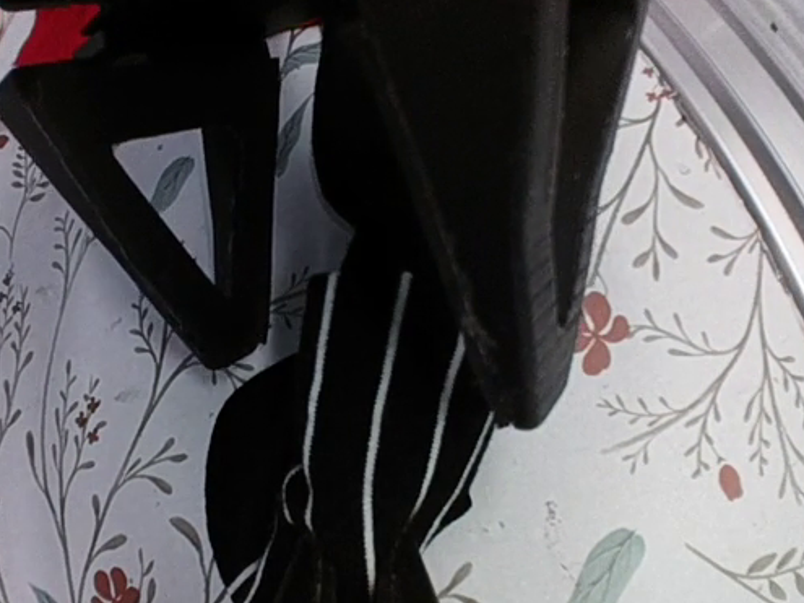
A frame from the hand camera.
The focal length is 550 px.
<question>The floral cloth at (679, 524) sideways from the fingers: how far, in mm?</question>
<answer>70 millimetres to the right, approximately.</answer>
